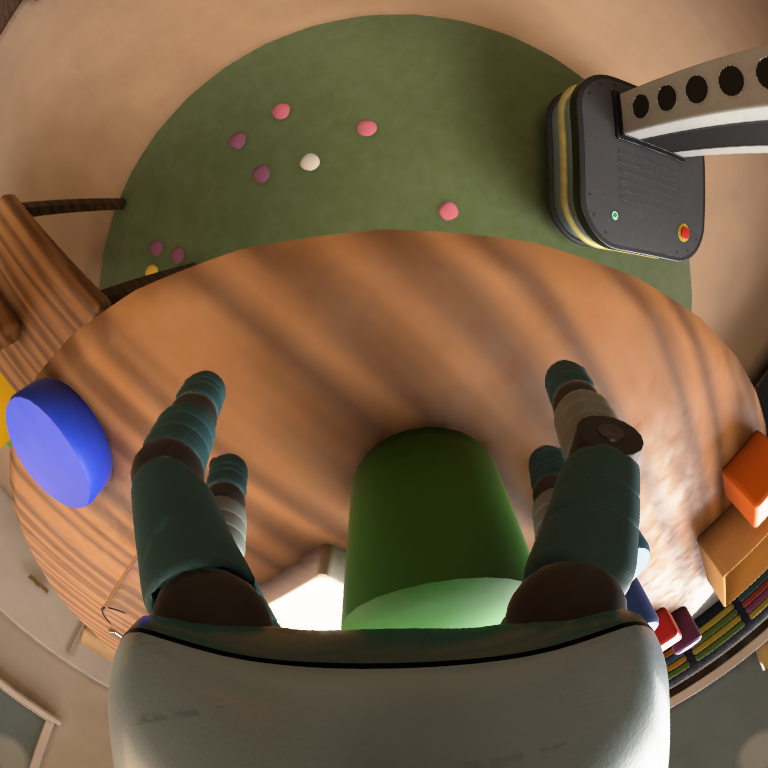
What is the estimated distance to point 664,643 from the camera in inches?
11.41

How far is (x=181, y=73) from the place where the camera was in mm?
617

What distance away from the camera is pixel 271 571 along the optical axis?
244 millimetres

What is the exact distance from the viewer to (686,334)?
164 millimetres

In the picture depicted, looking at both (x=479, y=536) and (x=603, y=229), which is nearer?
(x=479, y=536)

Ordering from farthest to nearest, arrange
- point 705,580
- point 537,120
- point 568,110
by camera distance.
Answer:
point 537,120 → point 568,110 → point 705,580

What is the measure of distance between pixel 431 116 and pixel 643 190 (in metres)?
0.555

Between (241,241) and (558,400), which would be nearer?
(558,400)

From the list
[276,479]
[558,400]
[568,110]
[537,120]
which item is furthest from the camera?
[537,120]

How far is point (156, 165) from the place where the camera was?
73.0 centimetres

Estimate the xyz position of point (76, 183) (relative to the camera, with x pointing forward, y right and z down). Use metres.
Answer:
(0.722, -1.052, -0.686)

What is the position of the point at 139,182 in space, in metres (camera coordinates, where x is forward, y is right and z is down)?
(0.747, -0.735, -0.605)

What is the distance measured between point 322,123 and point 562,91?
2.249ft

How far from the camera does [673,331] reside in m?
0.162

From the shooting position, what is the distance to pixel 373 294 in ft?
0.511

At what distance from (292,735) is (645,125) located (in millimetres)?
859

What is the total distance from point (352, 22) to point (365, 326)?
1.043m

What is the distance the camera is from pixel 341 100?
69.2 centimetres

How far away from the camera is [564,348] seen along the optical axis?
167 mm

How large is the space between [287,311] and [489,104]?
0.943 meters

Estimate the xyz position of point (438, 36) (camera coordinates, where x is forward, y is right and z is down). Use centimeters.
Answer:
(60.0, 14.6, -93.4)

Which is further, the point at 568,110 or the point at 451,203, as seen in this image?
the point at 451,203

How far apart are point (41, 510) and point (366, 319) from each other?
418mm
